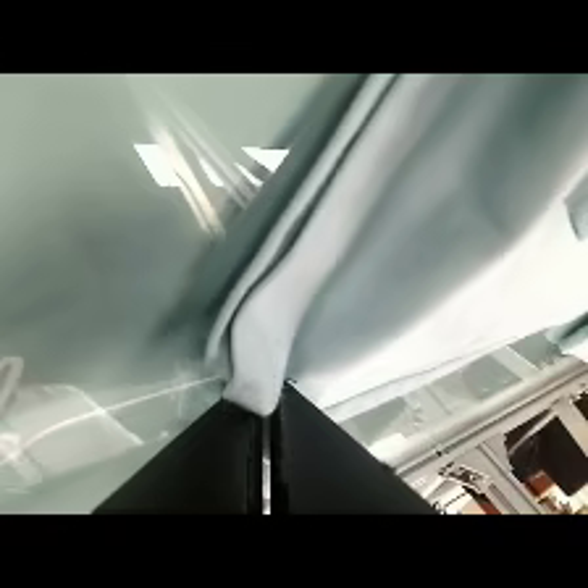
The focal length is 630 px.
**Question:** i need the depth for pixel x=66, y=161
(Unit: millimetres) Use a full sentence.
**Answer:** The z-distance from the camera to pixel x=66, y=161 is 99 mm.

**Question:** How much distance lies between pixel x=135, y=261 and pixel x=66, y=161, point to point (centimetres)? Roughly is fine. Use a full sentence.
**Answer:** The estimated distance from pixel x=66, y=161 to pixel x=135, y=261 is 3 cm.

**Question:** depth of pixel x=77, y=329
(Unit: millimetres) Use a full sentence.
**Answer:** The depth of pixel x=77, y=329 is 130 mm.

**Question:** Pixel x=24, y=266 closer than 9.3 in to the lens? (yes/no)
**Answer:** yes

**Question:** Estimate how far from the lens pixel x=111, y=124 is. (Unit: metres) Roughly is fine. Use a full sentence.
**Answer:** Pixel x=111, y=124 sits 0.10 m from the camera.

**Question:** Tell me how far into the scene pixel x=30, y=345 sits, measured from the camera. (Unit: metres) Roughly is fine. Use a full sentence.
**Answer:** Looking through the camera, pixel x=30, y=345 is about 0.12 m away.

